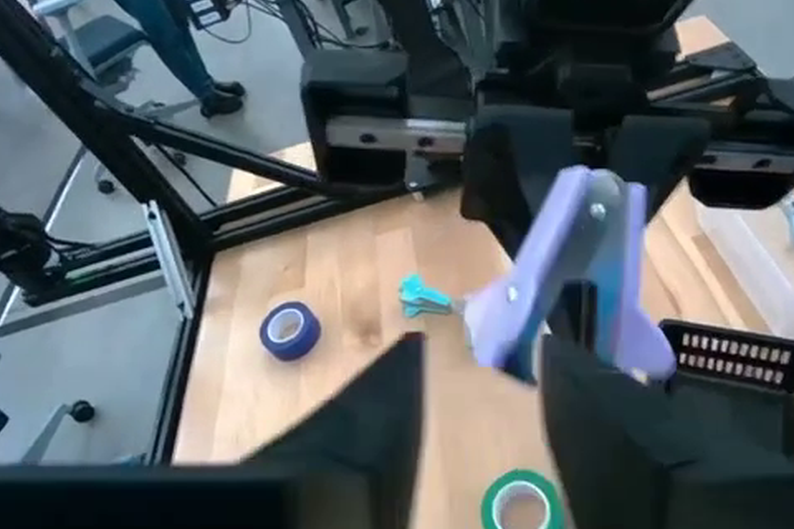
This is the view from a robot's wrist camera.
1. hmm, the black basket at <748, 377>... left of my hand or right?
right
2. Is the purple staple remover at <583, 245> to your left, gripper-wise?
No
3. Project the fingertip-to-purple staple remover at <583, 245> vector onto the approach axis: how long is it, in centimetres?
4.4
